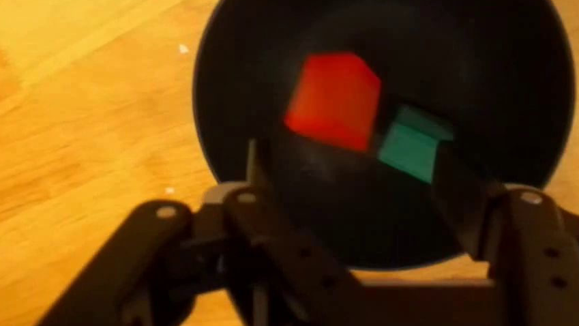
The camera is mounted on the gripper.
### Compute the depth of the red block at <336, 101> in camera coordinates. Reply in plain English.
The red block at <336, 101> lies at roughly 10 inches from the camera.

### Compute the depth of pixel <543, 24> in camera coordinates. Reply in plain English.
Pixel <543, 24> lies at roughly 8 inches from the camera.

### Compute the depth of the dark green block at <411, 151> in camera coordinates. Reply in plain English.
The dark green block at <411, 151> lies at roughly 10 inches from the camera.

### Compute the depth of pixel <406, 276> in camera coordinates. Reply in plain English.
Pixel <406, 276> lies at roughly 13 inches from the camera.

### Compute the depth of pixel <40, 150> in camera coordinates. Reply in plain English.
Pixel <40, 150> lies at roughly 13 inches from the camera.

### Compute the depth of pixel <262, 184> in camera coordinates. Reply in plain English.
Pixel <262, 184> lies at roughly 5 inches from the camera.

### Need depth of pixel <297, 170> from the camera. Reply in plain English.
Pixel <297, 170> lies at roughly 12 inches from the camera.

